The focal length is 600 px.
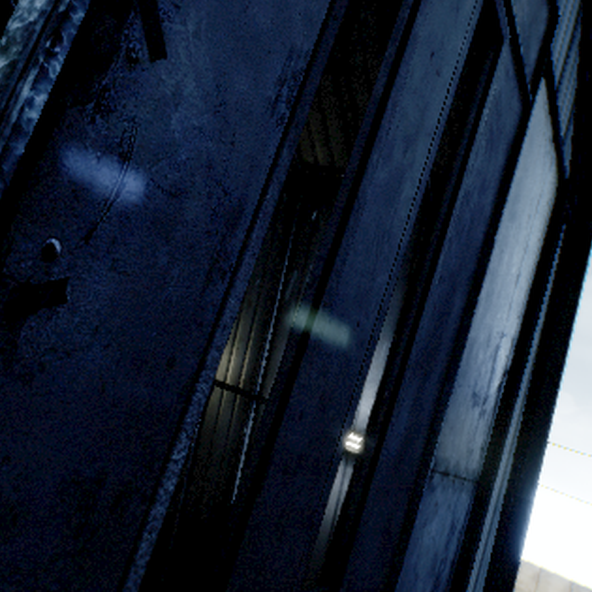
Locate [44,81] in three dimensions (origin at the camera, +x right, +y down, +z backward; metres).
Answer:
(-0.59, -0.50, -1.32)

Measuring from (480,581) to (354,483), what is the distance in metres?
7.30

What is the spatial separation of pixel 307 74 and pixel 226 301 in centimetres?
98

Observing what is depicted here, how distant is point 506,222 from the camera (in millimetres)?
6771

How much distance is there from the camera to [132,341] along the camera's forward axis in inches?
73.5

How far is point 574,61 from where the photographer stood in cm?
834

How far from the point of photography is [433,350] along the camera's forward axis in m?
4.79

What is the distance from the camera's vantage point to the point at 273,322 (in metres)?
13.9

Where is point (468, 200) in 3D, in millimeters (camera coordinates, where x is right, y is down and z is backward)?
(1314, -750, -4794)

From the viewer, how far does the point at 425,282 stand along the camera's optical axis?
14.4 feet

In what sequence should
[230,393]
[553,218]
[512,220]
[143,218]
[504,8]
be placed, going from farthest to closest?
[230,393]
[553,218]
[512,220]
[504,8]
[143,218]

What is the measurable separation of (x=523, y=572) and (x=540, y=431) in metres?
21.7

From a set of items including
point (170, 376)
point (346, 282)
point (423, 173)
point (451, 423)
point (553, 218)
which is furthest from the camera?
point (553, 218)

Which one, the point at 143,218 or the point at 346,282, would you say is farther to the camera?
the point at 346,282

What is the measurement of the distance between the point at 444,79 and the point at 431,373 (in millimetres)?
2225

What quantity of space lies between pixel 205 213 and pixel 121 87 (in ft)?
1.84

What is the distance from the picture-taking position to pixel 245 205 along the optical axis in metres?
2.24

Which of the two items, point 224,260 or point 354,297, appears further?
point 354,297

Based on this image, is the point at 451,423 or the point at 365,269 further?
the point at 451,423

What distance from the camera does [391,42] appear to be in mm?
3209

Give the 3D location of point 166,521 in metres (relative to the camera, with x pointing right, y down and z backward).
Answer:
(-3.25, 5.55, -14.93)

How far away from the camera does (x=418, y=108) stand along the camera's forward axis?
3515 mm

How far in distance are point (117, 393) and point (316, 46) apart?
1575 mm
